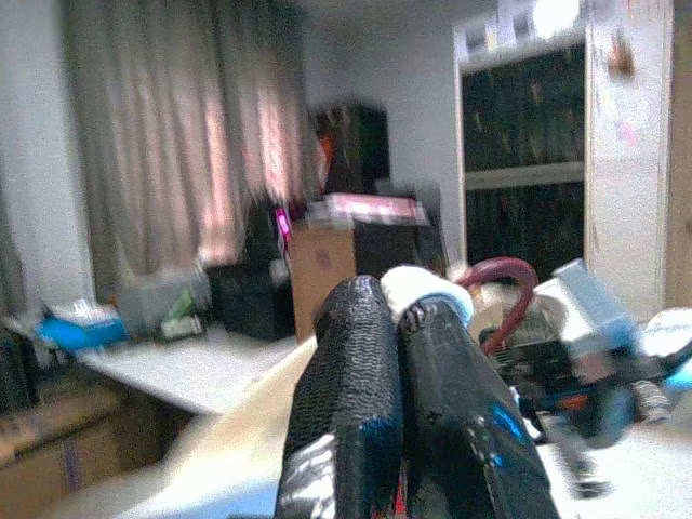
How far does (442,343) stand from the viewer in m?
0.070

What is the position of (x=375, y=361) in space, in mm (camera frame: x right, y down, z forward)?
(4, 15, 64)

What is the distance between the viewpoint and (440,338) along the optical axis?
71 millimetres

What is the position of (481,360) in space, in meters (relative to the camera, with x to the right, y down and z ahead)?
(0.021, 0.016, 0.069)

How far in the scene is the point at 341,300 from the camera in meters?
0.080

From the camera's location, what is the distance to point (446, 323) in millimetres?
75

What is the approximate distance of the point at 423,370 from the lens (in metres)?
0.067

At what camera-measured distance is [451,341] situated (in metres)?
0.071

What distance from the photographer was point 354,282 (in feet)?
0.284

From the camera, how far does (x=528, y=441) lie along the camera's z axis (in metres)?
0.061

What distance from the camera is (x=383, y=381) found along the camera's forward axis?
62 mm
